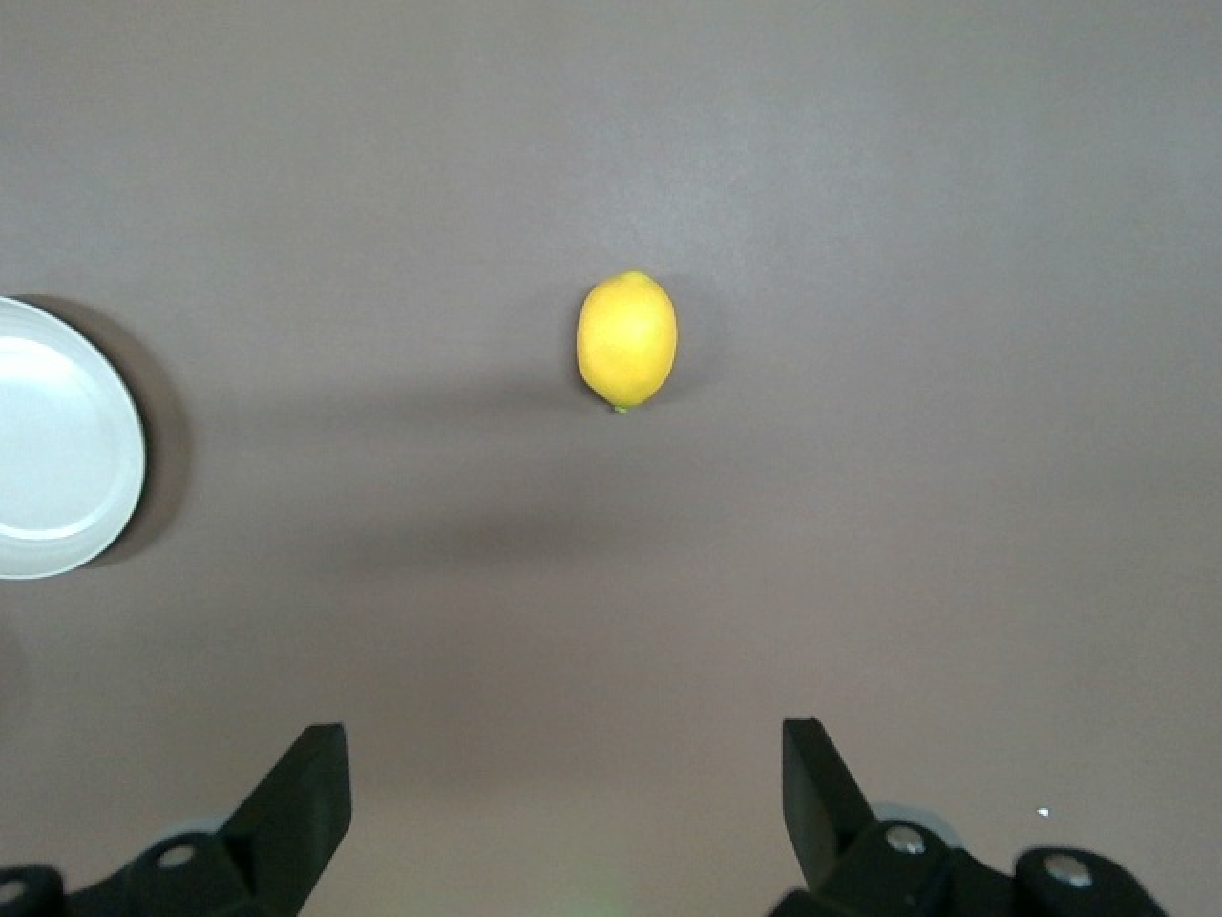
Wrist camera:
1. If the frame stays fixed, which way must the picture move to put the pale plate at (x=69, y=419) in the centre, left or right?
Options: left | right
right
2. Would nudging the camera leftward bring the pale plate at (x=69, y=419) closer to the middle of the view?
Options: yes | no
yes
